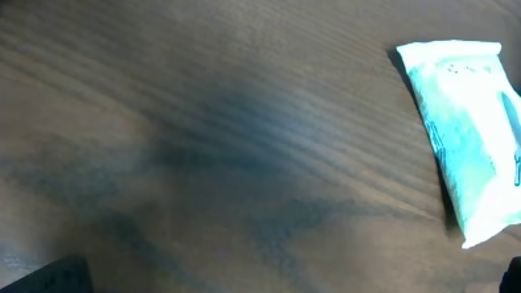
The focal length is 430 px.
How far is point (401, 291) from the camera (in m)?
0.223
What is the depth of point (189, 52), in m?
0.221
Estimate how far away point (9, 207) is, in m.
0.168
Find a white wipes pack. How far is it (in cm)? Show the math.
Pixel: (484, 143)
Edge pixels: (450, 41), (511, 224)
Apparent span = sqrt((511 - 450)^2 + (224 - 41)^2) = 193 px
Physical span: about 11.5 cm
Depth = focal length * physical span / apparent span = 430 * 11.5 / 193 = 25.6 cm
